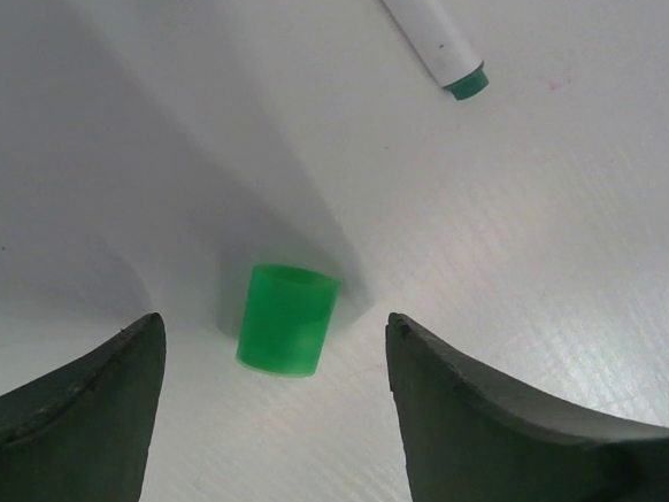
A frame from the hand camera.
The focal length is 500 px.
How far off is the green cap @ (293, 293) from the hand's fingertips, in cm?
1.2
